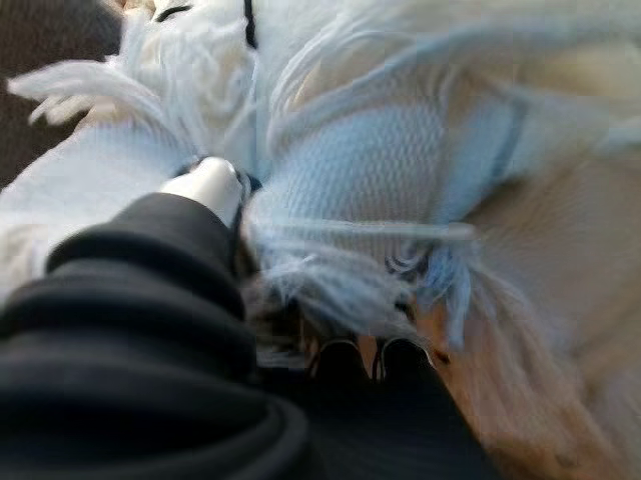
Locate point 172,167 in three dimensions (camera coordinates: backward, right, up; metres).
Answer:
(-0.101, -0.039, 0.018)

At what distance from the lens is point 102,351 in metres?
0.042

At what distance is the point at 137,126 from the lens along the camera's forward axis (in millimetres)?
105

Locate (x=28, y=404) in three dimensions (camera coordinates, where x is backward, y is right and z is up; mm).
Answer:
(-37, -30, -21)

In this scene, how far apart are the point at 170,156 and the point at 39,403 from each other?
7.8 cm

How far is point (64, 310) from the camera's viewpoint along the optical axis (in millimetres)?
42

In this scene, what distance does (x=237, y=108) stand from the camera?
9.9 cm

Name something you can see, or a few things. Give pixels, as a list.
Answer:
- fabric (350, 171)

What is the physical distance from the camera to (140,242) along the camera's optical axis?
0.049m

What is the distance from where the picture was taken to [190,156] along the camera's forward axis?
0.102 m

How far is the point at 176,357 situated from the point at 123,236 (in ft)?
0.065

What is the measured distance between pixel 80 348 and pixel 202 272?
1.8 cm

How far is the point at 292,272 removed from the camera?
0.085 meters

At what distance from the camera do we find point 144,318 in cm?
4.4
